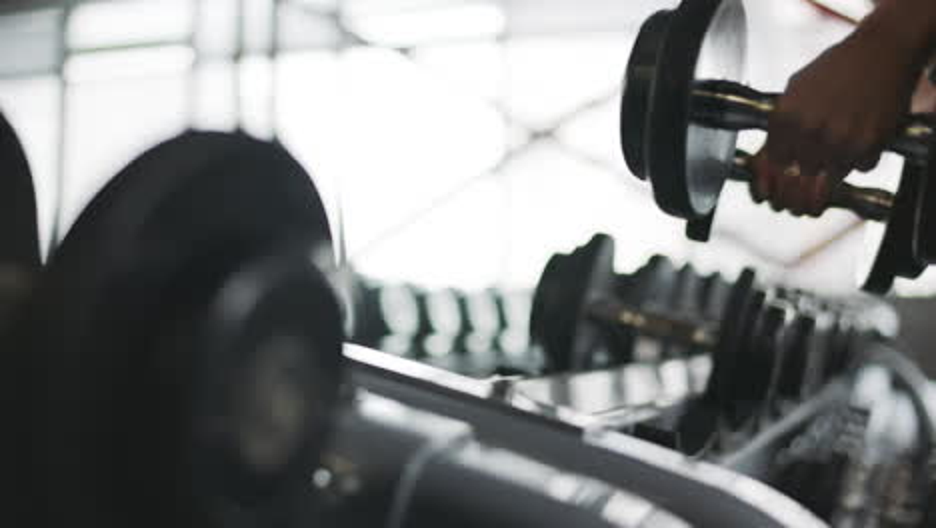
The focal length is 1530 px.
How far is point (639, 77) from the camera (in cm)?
111.4
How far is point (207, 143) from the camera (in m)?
0.865
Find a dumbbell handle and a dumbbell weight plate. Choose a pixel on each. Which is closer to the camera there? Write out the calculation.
Dumbbell handle: pixel (841, 195), depth ≈ 116.6 cm
Dumbbell weight plate: pixel (733, 339), depth ≈ 182.5 cm
Compare the depths: 116.6 < 182.5
Closer to the camera: dumbbell handle
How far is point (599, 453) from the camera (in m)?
1.109
